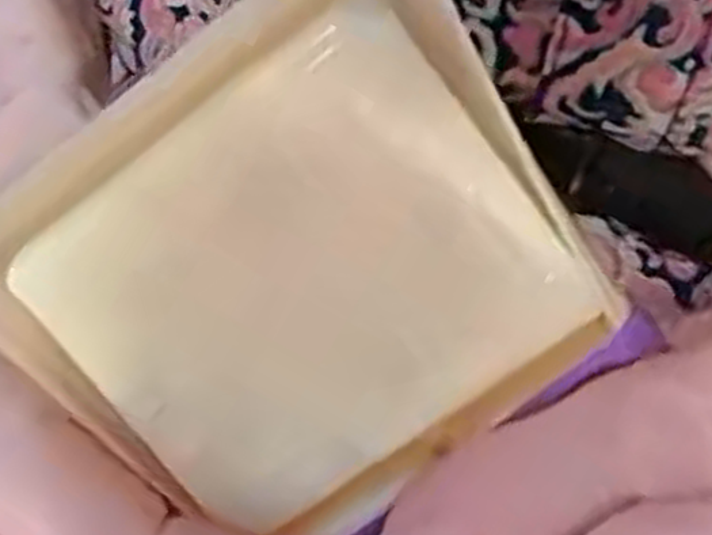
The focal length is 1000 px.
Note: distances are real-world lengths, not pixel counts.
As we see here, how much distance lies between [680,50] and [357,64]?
0.228 feet

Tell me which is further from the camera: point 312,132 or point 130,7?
point 130,7

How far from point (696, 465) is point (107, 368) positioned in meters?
0.07

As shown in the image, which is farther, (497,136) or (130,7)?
(130,7)

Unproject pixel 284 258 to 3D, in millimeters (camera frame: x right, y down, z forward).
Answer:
(-9, -1, 128)

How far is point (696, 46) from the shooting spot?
0.17m

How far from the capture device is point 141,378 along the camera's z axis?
132 millimetres

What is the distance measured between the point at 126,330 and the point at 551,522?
0.188 feet

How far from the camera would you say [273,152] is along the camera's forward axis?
12.5 centimetres

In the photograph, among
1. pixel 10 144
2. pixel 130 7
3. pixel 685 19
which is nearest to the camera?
pixel 685 19

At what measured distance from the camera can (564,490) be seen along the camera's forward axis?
0.13 metres

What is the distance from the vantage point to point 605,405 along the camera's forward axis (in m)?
0.13

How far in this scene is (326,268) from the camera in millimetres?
129

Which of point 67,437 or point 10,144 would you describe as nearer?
point 67,437

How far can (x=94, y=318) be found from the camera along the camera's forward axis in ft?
0.42

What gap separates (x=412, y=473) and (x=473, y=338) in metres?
0.02

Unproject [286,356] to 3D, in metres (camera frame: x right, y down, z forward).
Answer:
(-0.009, 0.012, 0.134)

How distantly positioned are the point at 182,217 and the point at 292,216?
1.4 centimetres

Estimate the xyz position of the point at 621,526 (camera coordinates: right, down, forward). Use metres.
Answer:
(0.029, 0.029, 0.120)

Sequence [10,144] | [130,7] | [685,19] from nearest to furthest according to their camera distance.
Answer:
[685,19]
[10,144]
[130,7]

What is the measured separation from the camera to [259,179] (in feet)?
0.41

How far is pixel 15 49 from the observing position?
8.61 inches

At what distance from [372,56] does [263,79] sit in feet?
0.05
